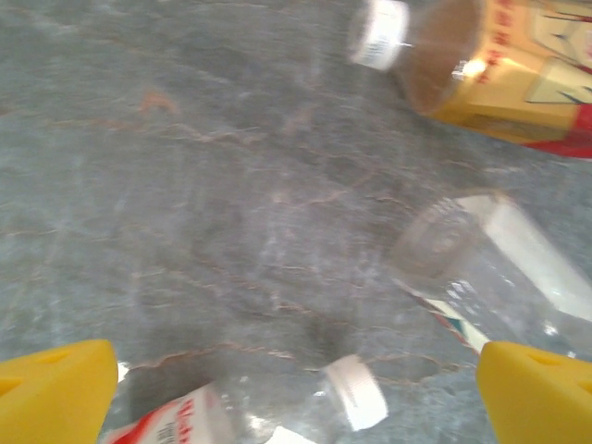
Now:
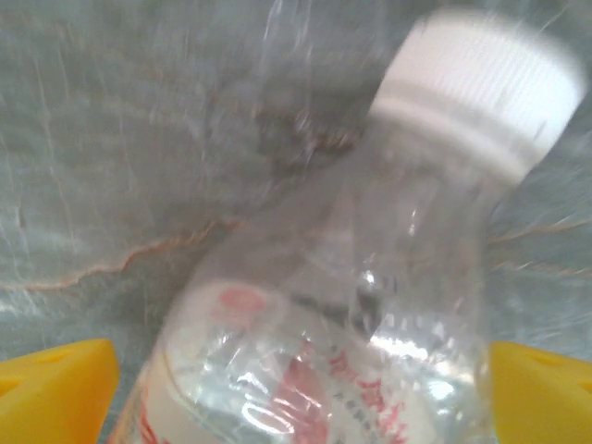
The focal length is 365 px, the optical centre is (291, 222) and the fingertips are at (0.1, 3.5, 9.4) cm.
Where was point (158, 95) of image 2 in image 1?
[203, 274]
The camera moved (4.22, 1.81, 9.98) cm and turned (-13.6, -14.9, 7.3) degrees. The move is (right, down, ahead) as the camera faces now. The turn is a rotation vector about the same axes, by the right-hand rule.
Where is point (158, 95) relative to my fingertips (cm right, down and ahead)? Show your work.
Match in image 1: (203, 274)
Lens distortion: small
Without the rotation = (203, 274) rotated by (13.6, 14.9, -7.3) degrees = (302, 191)
Shift in x = 302 − 158 = 144 px
Pixels from centre = 302 − 291 = 11 px
Depth = (focal length × move right − pixels from centre × move ahead) ÷ shift = (365 × 4.22 − 11 × 9.98) ÷ 144 = (1540.3 − 109.78) ÷ 144 = 1430.52 ÷ 144 = 9.9 cm
Right of the camera = (x − centre x) × depth ÷ focal length = (158 − 291) × 9.9 ÷ 365 = -3.6 cm
Down from the camera = (y − centre y) × depth ÷ focal length = (95 − 222) × 9.9 ÷ 365 = -3.4 cm
Offset = (right, down, depth) − fingertips = (-3.6, -3.4, 9.9) − (0.1, 3.5, 9.4) = (-3.7, -6.9, 0.5) cm
If I closed now, would that point be between the fingertips? no
